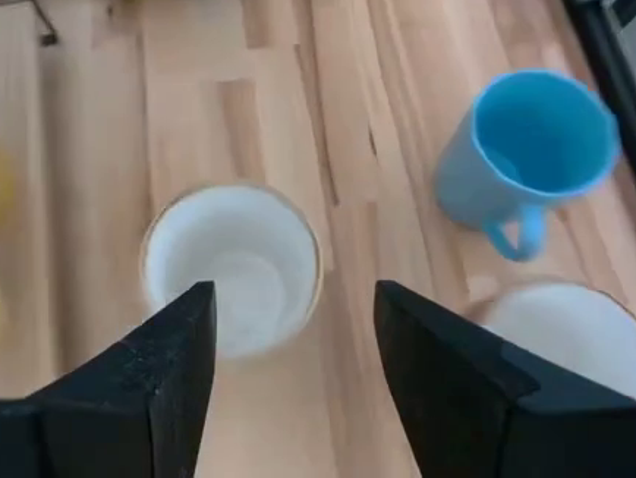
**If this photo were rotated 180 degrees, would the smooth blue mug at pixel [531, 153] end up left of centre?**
Yes.

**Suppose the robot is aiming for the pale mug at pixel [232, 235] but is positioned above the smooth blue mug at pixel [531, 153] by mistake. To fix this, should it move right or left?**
Left.

